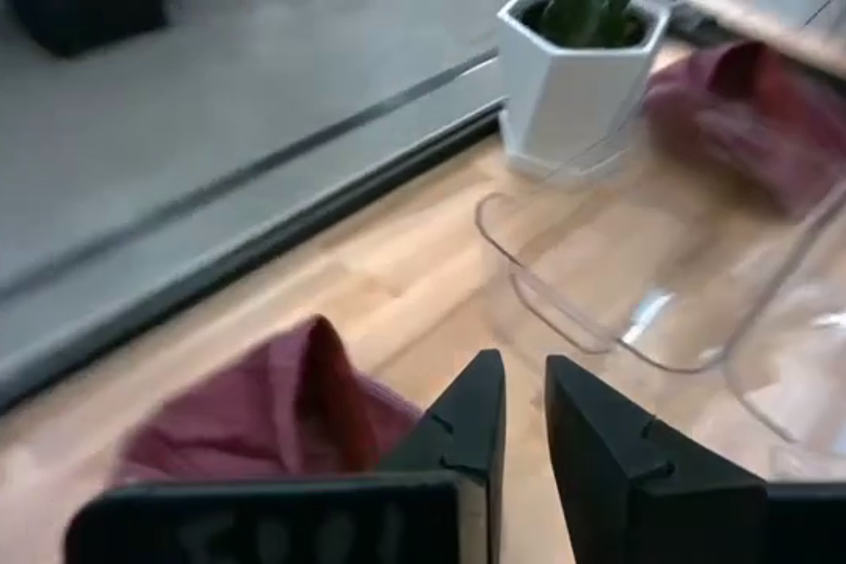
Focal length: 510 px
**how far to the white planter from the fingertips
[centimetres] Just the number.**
35.5

